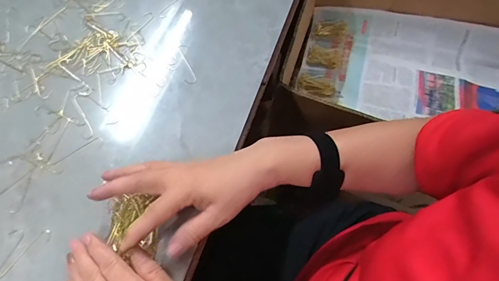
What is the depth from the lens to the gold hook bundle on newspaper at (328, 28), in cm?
79.9
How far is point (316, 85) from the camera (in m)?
0.719
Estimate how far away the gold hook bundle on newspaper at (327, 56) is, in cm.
76.4
